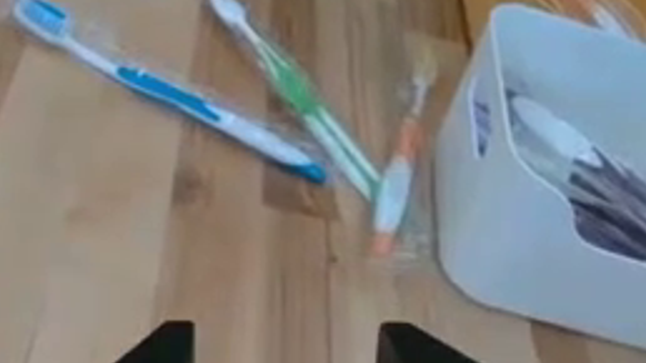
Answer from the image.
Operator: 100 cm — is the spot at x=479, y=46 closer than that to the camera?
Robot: Yes.
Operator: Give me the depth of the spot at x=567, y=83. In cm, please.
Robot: 45.3 cm.
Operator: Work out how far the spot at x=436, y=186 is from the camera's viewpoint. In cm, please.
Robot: 42.9 cm.
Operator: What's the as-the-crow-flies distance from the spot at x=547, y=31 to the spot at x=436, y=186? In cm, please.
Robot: 9.5 cm.
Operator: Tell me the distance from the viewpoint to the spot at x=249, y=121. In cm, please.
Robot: 41.5 cm.
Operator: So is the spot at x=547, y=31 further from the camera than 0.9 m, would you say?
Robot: No.
